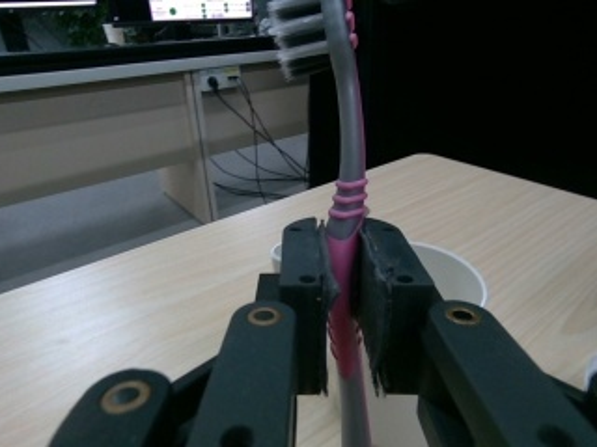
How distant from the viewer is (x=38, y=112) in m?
1.398

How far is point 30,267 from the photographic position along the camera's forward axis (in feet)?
5.576

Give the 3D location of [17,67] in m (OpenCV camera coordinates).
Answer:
(-0.611, -0.340, 0.886)

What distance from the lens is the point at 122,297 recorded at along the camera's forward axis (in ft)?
1.205

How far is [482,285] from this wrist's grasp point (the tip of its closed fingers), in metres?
0.119

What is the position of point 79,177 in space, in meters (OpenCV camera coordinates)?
(-0.834, -0.174, 1.549)

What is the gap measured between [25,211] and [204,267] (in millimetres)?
2266

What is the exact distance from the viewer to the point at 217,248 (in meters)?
0.435

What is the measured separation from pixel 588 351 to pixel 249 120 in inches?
66.66

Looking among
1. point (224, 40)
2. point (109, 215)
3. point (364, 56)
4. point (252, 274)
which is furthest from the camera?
point (109, 215)

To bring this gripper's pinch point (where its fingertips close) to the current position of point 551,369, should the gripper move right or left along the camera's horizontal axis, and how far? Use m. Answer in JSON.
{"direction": "right", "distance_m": 0.160}

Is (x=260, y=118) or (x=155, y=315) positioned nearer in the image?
(x=155, y=315)

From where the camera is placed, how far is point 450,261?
225mm

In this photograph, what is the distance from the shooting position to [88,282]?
1.278 ft

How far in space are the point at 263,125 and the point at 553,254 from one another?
1613 mm

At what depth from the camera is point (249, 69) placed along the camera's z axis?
5.665 ft

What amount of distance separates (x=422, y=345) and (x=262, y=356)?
0.032m

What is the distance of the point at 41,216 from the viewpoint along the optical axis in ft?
6.983

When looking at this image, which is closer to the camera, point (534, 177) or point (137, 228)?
point (534, 177)

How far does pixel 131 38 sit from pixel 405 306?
6.900 feet

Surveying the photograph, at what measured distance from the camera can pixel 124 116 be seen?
154.9cm

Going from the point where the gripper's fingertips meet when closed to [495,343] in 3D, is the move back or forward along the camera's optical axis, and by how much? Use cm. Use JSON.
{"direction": "back", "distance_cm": 5.0}

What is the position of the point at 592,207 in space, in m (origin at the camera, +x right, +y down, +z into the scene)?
(0.348, -0.019, 0.470)

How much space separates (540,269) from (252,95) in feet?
5.237

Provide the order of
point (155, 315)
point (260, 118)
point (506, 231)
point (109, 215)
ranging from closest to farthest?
point (155, 315), point (506, 231), point (260, 118), point (109, 215)

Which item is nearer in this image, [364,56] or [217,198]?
[364,56]

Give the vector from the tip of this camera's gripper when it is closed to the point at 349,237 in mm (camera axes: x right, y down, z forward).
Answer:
(1, -4, -15)
